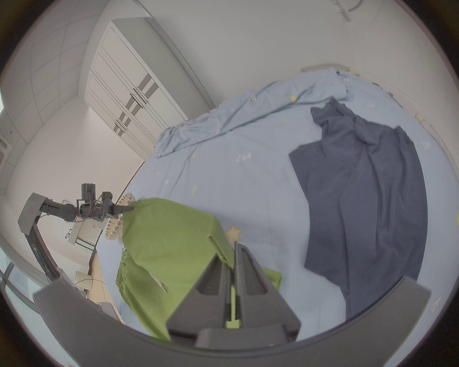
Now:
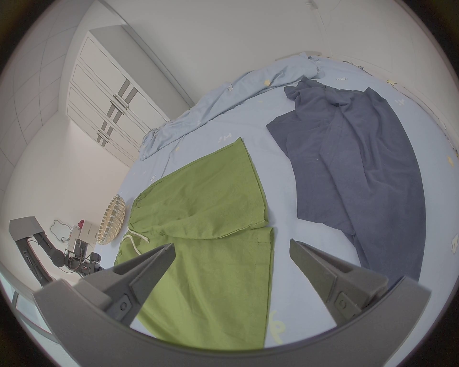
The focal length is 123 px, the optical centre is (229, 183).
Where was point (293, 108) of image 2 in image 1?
[319, 138]
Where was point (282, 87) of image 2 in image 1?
[308, 107]
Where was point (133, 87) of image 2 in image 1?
[154, 83]
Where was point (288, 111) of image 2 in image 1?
[314, 140]
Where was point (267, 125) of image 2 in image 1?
[290, 154]
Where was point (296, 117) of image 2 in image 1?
[321, 151]
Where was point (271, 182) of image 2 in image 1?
[285, 224]
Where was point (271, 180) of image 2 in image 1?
[286, 222]
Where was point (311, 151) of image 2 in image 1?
[331, 198]
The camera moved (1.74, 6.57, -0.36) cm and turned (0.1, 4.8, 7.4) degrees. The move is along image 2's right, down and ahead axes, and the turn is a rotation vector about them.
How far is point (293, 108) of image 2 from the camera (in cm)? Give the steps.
Same point in image 1: (319, 138)
Lens distortion: too large to triangulate
Depth ~ 31.3 cm
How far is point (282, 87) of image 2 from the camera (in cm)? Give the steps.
Same point in image 1: (308, 107)
Lens distortion: too large to triangulate
Depth ~ 42.7 cm
